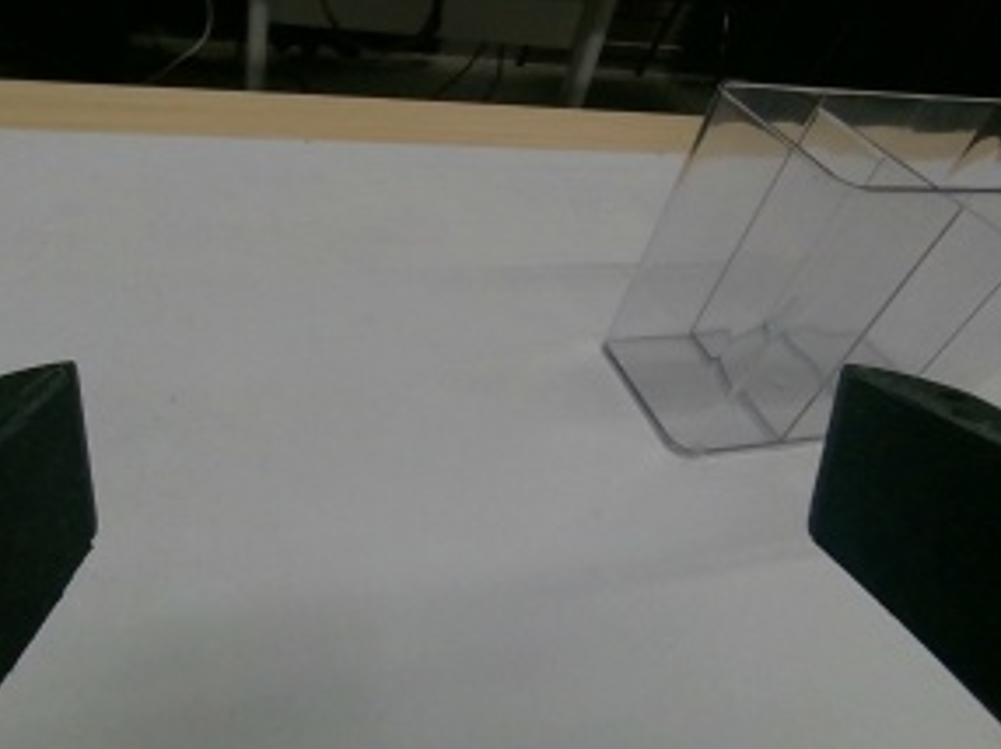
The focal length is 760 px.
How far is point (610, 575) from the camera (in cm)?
21.7
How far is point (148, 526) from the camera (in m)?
0.205
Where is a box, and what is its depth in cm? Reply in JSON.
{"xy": [852, 264], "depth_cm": 23.2}
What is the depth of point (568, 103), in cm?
178.1
